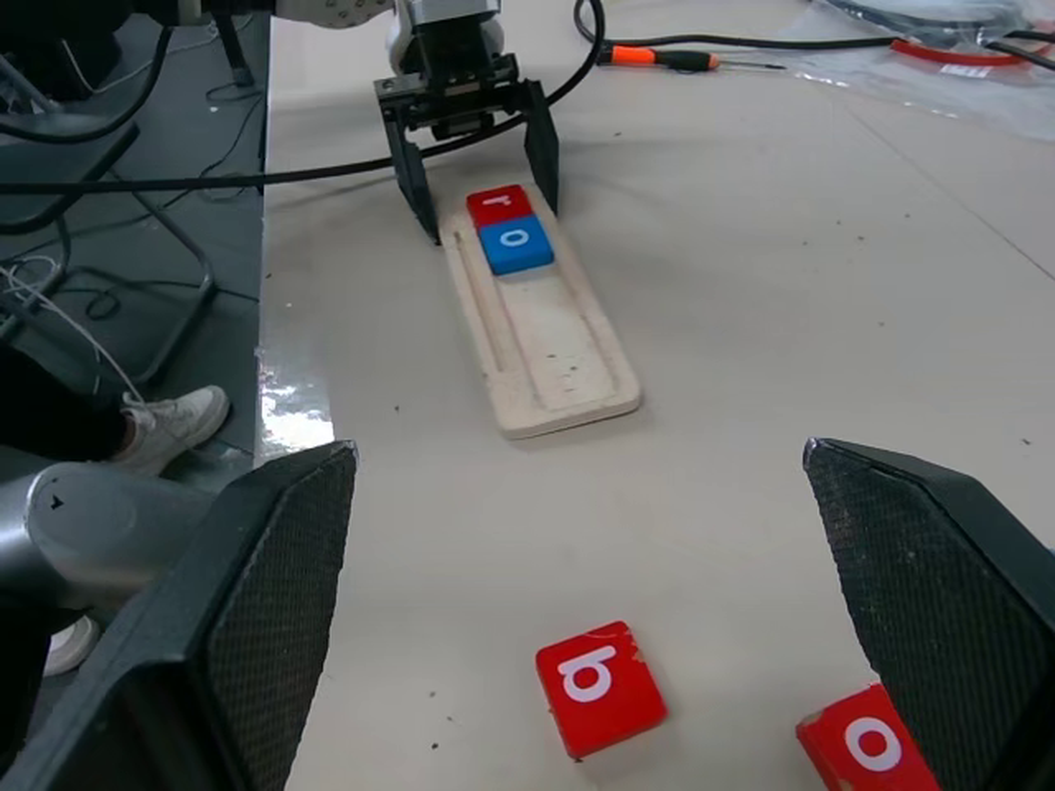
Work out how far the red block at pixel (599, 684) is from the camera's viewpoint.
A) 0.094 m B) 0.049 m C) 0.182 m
C
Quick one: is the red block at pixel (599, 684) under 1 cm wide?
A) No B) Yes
A
